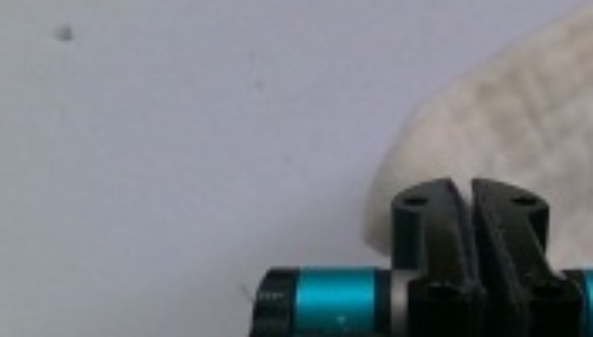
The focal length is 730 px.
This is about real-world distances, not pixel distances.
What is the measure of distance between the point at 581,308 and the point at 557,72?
0.105 m

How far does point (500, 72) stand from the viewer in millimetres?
163

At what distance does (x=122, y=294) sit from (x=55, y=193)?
0.035m

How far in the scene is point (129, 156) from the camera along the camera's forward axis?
201 millimetres

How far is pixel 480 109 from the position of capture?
0.524 feet

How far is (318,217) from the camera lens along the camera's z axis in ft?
0.637

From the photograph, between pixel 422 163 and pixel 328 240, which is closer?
pixel 422 163

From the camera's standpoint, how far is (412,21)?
257 mm

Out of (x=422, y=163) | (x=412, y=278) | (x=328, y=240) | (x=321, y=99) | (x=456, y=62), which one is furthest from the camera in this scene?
(x=456, y=62)

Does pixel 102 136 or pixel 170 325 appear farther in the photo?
pixel 102 136

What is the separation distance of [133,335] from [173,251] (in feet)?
0.079

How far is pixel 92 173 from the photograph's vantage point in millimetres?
196

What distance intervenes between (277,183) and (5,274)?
0.069 meters

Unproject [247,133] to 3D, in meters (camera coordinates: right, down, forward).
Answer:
(-0.013, -0.010, 0.211)

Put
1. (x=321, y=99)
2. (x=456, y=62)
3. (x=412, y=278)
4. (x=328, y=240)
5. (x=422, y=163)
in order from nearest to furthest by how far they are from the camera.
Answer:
(x=412, y=278) → (x=422, y=163) → (x=328, y=240) → (x=321, y=99) → (x=456, y=62)

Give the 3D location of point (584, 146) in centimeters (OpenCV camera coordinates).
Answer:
(7.1, -0.5, 17.3)

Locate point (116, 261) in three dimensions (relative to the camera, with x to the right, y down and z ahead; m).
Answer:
(-0.042, 0.022, 0.179)

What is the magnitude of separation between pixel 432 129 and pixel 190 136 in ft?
0.259

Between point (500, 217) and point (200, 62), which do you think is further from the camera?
point (200, 62)

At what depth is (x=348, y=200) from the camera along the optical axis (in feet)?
0.652

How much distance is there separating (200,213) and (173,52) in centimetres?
6.2

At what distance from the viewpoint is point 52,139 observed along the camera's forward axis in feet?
0.663

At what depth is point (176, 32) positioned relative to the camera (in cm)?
23.7
